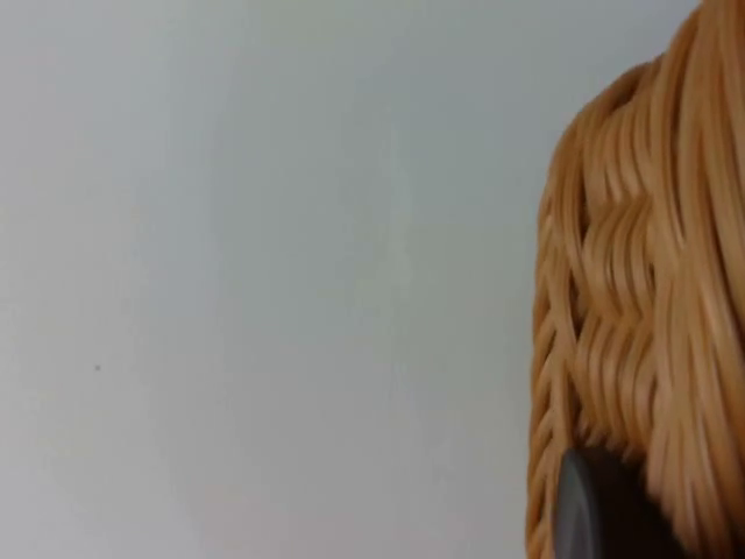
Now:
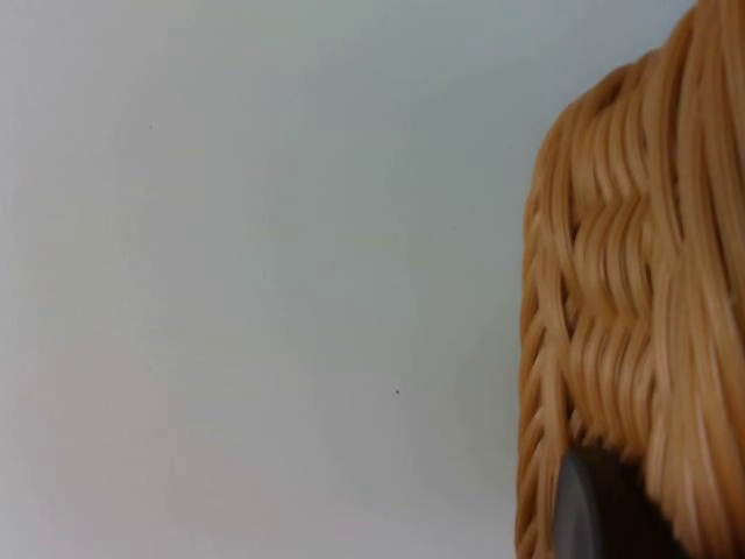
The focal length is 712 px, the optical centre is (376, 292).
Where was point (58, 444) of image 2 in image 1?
[195, 339]
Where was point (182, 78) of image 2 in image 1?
out of view
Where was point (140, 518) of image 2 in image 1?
[282, 418]
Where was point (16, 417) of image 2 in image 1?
[151, 311]
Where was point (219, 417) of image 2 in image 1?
[360, 313]
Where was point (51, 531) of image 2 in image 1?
[194, 428]
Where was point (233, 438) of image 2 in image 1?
[376, 336]
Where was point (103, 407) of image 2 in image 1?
[237, 301]
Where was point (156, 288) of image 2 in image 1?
[285, 169]
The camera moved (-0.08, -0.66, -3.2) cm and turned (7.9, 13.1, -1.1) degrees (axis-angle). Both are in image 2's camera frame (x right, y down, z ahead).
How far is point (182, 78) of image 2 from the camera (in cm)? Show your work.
Same point in image 1: out of view, so can't triangulate
Estimated depth ≈ 21.9 cm
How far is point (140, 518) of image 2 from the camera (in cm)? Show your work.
Same point in image 1: (282, 418)
Lens distortion: small
Without the rotation = (282, 418) rotated by (-7.9, -13.1, 1.1) degrees = (97, 530)
Disparity in x = 97 − 140 = -43 px
Pixels from centre = 97 − 376 = -279 px
Depth = (focal length × move right − pixels from centre × move ahead) / disparity = (712 × (-0.08) − (-279) × (-3.2)) / (-43) = (-56.96 − 892.8) / (-43) = -949.76 / (-43) = 22.1 cm
